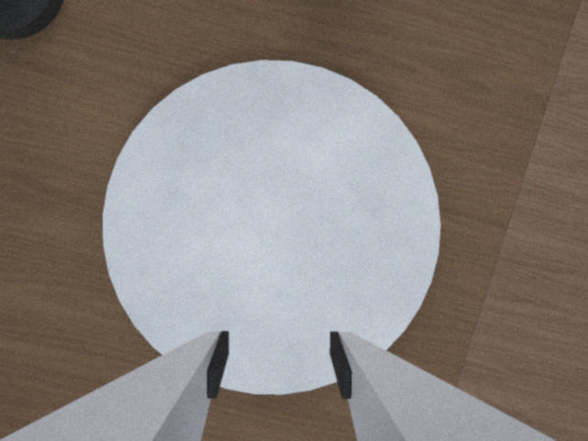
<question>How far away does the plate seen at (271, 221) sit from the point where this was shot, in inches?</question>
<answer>13.8 in</answer>
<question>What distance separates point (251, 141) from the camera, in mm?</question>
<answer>343 mm</answer>
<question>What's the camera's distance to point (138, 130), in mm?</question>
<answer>319 mm</answer>
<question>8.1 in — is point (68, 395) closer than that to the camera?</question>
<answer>nope</answer>
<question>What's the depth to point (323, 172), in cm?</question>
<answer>34.9 cm</answer>
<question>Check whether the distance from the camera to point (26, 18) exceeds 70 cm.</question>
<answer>nope</answer>
